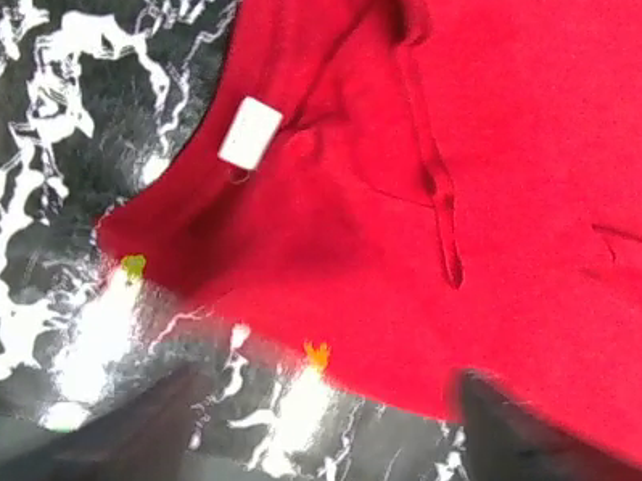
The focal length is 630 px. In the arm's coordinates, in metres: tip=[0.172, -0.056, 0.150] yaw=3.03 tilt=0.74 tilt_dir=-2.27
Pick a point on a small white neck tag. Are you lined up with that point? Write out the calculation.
Small white neck tag: at (256, 123)
Where the gripper would land, going straight down: (184, 265)
Error right in the picture ≈ 0.030 m
Error up in the picture ≈ 0.060 m
Picture right, in the arm's axes = (cos(yaw), sin(yaw)) = (cos(3.03), sin(3.03)) = (-0.994, 0.111)
Picture up, in the arm's axes = (-sin(yaw), cos(yaw)) = (-0.111, -0.994)
Move = error right * picture right + error up * picture up = 0.030 * (-0.994, 0.111) + 0.060 * (-0.111, -0.994) = (-0.036, -0.056) m
Goal = tip + move = (0.172, -0.056) + (-0.036, -0.056) = (0.136, -0.112) m
Length of the move = sqrt((-0.036)^2 + (-0.056)^2) = 0.067 m
Lined up (within 0.02 m)? 0.067 >= 0.02, so no
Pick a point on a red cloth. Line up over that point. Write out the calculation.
Red cloth: at (552, 169)
Where the gripper would land, going straight down: (184, 265)
Error right in the picture ≈ 0.196 m
Error up in the picture ≈ 0.038 m
Picture right, in the arm's axes = (cos(yaw), sin(yaw)) = (cos(3.03), sin(3.03)) = (-0.994, 0.111)
Picture up, in the arm's axes = (-sin(yaw), cos(yaw)) = (-0.111, -0.994)
Move = error right * picture right + error up * picture up = 0.196 * (-0.994, 0.111) + 0.038 * (-0.111, -0.994) = (-0.199, -0.016) m
Goal = tip + move = (0.172, -0.056) + (-0.199, -0.016) = (-0.027, -0.072) m
Length of the move = sqrt((-0.199)^2 + (-0.016)^2) = 0.200 m
Lined up before the move (within 0.02 m)? 0.200 >= 0.02, so no
